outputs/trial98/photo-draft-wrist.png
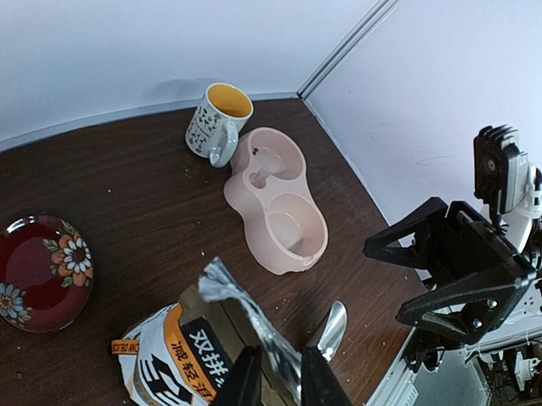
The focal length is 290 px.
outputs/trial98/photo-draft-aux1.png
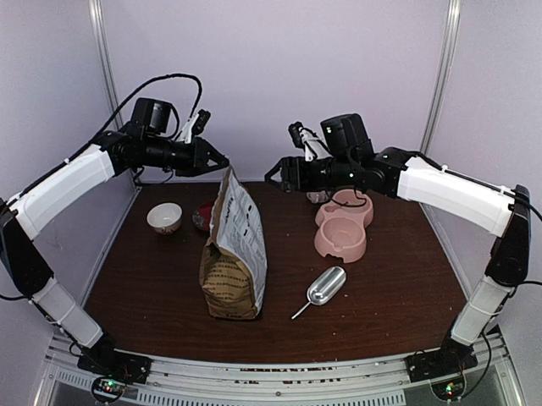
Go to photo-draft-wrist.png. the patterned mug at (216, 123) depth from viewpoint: 43.8 centimetres
